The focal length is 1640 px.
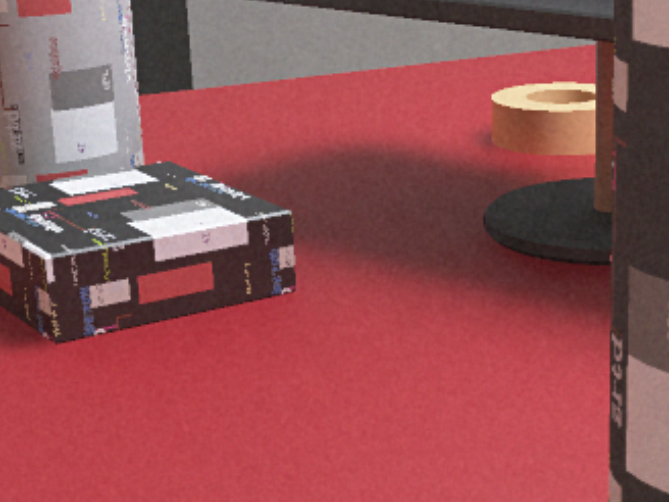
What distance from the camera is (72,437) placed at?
1.362ft

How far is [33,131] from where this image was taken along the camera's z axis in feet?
1.881

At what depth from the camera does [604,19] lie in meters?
0.478

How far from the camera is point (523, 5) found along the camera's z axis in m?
0.501

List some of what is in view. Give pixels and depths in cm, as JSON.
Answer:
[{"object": "can", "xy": [23, 43], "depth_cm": 56.5}]

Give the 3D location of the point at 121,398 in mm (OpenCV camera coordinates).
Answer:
(-56, 39, 439)

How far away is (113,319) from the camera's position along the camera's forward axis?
1.609 feet

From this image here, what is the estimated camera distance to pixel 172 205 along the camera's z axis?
0.525 metres

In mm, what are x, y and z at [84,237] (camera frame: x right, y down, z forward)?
(-73, -4, 493)

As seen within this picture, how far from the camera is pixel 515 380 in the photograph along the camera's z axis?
1.439 ft

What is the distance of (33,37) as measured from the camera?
1.854ft
